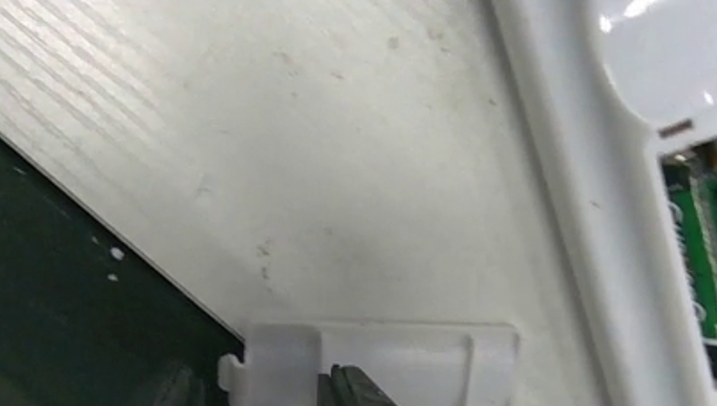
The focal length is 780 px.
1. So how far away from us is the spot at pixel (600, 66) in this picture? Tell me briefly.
Roughly 12.8 cm.
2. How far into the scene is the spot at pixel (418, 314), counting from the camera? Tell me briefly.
About 15.6 cm from the camera.
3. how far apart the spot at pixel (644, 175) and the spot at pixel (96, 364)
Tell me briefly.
approx 10.8 cm
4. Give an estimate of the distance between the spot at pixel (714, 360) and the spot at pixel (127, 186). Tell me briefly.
Around 11.3 cm, point to point.
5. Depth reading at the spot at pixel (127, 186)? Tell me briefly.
Around 14.4 cm.
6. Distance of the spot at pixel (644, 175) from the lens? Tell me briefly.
13.2 cm.
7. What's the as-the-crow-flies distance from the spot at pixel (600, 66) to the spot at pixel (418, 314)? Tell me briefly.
About 5.8 cm, straight-line.
